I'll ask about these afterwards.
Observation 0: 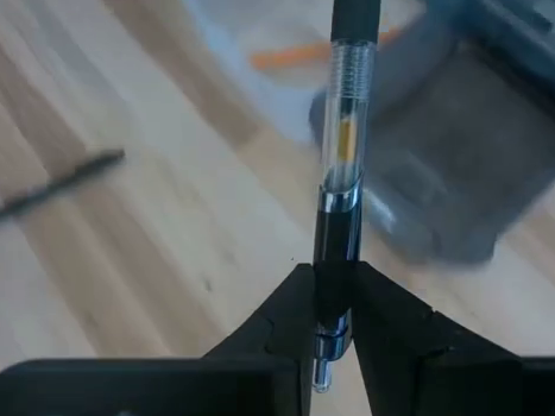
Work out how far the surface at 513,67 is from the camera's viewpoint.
12.2 inches
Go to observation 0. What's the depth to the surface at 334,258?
3.9 inches
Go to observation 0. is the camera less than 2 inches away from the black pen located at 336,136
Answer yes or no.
no
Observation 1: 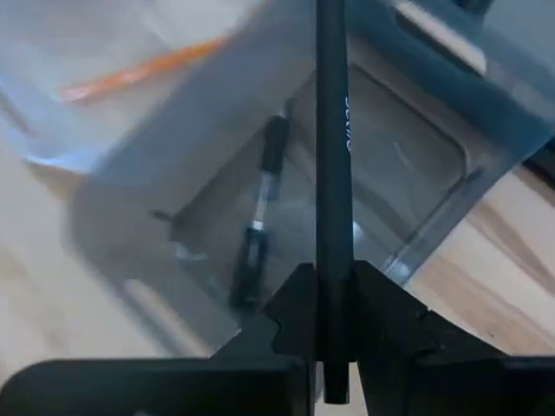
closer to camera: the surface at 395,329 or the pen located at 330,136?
the surface at 395,329
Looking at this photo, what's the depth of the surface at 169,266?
9.8 inches
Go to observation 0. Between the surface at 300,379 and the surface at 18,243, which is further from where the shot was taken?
the surface at 18,243
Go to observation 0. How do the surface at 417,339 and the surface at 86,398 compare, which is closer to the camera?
the surface at 86,398
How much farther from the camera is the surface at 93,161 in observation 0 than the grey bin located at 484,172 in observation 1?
3.9 inches
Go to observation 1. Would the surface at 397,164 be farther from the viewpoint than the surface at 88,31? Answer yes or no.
no
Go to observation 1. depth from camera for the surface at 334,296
3.8 inches
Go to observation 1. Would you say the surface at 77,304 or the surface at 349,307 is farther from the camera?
the surface at 77,304
